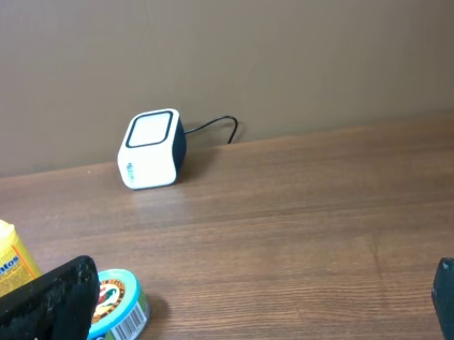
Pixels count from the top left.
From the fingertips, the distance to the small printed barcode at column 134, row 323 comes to 259 mm.
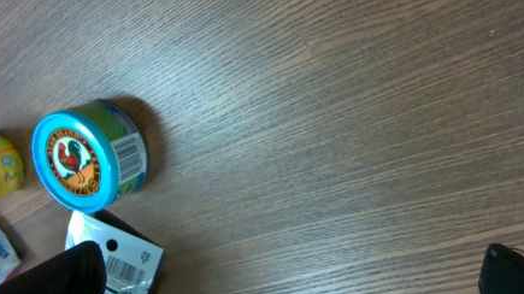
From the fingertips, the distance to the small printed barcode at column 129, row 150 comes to 197 mm.
